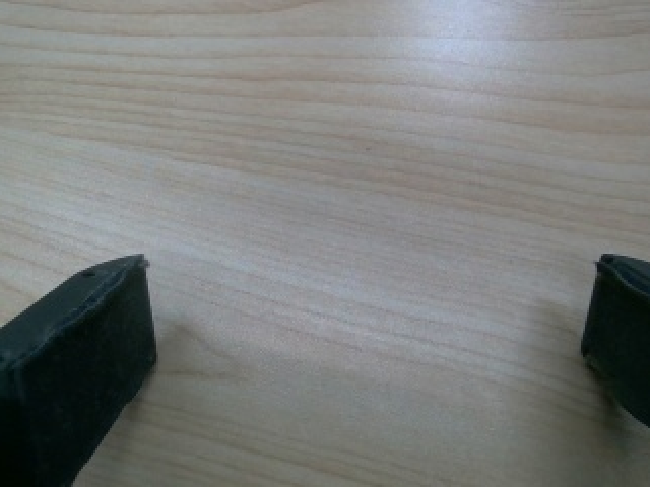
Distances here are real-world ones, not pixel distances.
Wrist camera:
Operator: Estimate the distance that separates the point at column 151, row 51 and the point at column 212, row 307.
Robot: ~90 mm
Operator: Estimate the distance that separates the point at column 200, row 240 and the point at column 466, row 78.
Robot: ~92 mm
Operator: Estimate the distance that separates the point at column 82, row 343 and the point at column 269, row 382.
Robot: ~41 mm
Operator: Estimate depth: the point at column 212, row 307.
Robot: ~103 mm
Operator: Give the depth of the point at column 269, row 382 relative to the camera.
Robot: ~95 mm
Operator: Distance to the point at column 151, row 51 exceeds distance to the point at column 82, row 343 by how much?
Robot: ~75 mm
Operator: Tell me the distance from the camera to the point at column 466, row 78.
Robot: ~134 mm
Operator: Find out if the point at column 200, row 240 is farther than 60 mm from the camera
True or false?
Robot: True
